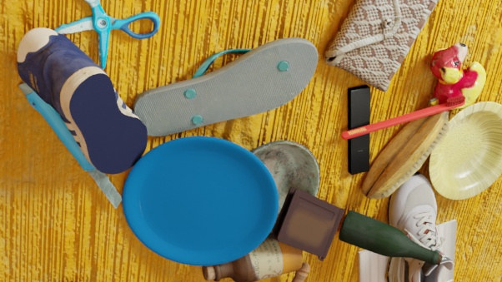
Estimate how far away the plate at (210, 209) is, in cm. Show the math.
Opposite edges: (122, 202), (279, 202)
Physical span across the line of sight ≈ 22.9 cm
Span in pixels = 279 − 122 = 157 px
Focal length ≈ 770 px
Depth = focal length × physical span ÷ span in pixels = 770 × 22.9 ÷ 157 = 112.3 cm
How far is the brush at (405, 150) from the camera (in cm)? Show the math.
Opposite edges: (444, 111), (369, 198)
Physical span across the line of sight ≈ 19.0 cm
Span in pixels = √((444 − 369)² + (198 − 111)²) = 115 px
Depth = focal length × physical span ÷ span in pixels = 770 × 19.0 ÷ 115 = 127.2 cm
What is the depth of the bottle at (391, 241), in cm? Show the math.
Opposite edges: (341, 223), (441, 261)
Physical span across the line of sight ≈ 17.9 cm
Span in pixels = √((441 − 341)² + (261 − 223)²) = 107 px
Depth = focal length × physical span ÷ span in pixels = 770 × 17.9 ÷ 107 = 128.8 cm
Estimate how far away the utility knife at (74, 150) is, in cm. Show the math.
Opposite edges: (23, 83), (121, 202)
Physical span across the line of sight ≈ 20.7 cm
Span in pixels = √((121 − 23)² + (202 − 83)²) = 154 px
Depth = focal length × physical span ÷ span in pixels = 770 × 20.7 ÷ 154 = 103.5 cm
